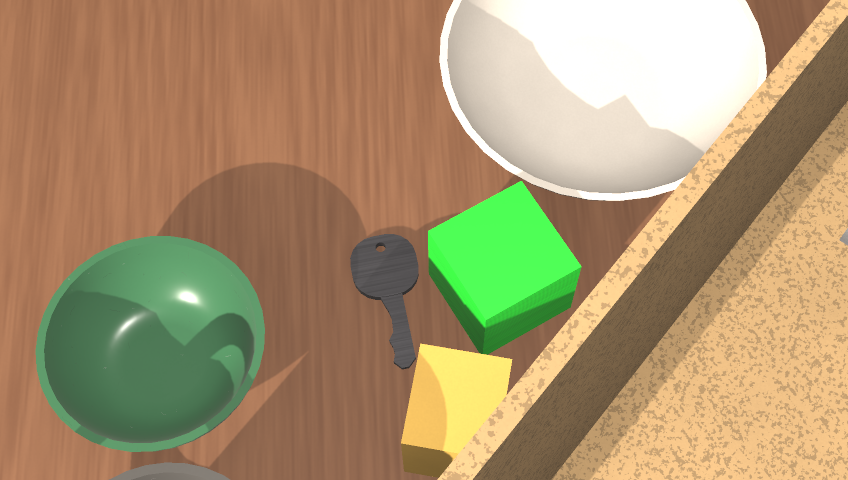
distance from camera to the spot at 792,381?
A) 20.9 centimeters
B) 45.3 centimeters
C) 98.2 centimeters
B)
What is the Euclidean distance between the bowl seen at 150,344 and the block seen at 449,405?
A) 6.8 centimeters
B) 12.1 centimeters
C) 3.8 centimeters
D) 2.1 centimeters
B)
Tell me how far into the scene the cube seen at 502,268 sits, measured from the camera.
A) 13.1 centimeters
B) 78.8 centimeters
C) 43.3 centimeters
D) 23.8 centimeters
C)
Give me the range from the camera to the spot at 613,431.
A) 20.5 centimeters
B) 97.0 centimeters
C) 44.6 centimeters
C)
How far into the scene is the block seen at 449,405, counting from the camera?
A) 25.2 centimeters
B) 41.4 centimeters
B)
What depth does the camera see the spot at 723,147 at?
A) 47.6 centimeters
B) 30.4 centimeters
B)
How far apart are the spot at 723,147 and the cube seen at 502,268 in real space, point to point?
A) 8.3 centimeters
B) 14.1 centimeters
B)
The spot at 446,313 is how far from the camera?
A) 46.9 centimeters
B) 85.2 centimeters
A)
